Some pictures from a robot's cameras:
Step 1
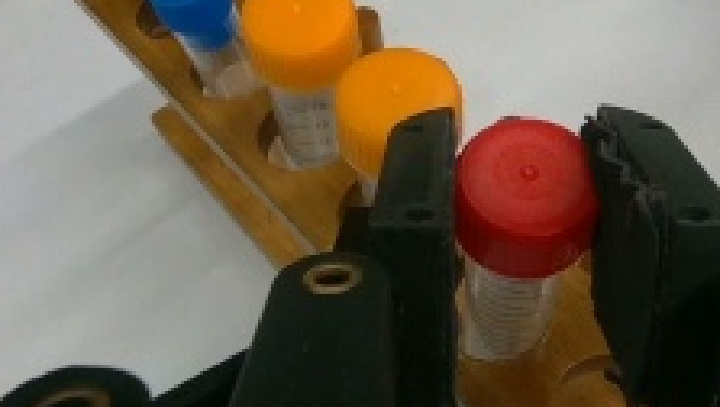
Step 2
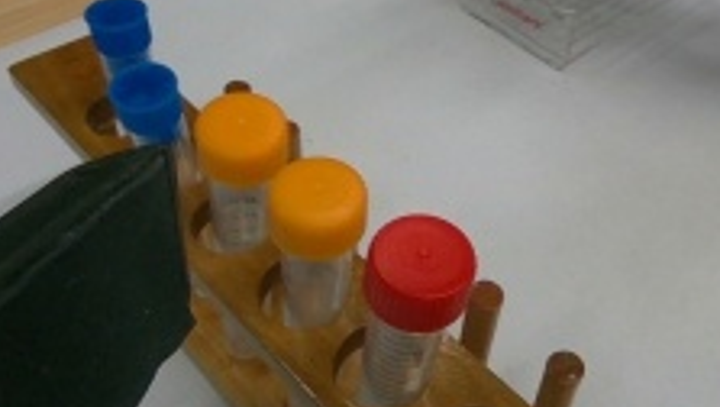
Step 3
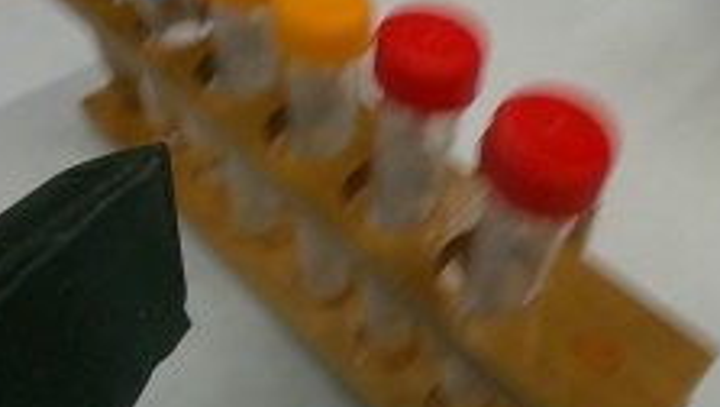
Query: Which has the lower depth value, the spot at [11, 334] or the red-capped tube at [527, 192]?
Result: the spot at [11, 334]
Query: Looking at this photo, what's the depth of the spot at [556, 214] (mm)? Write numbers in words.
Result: one hundred twelve millimetres
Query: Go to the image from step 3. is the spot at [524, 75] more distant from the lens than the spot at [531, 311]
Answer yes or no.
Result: yes
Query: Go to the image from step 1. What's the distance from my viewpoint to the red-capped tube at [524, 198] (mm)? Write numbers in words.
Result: eighty-one millimetres
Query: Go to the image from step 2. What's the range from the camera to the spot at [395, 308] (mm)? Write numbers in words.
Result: one hundred thirty millimetres
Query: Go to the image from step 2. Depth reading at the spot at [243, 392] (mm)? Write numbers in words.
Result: two hundred forty-two millimetres
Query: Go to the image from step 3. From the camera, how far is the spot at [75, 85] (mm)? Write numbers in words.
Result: three hundred twenty-one millimetres
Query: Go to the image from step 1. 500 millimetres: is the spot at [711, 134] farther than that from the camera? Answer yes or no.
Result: no
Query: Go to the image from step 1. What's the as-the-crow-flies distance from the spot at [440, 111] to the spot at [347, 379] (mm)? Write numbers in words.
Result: fifty millimetres
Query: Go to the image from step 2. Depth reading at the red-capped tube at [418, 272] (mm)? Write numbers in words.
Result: one hundred thirty millimetres
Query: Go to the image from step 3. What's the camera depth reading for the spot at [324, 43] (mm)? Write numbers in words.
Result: one hundred forty-two millimetres
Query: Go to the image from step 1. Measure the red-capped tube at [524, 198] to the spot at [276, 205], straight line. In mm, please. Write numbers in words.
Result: eighty-two millimetres
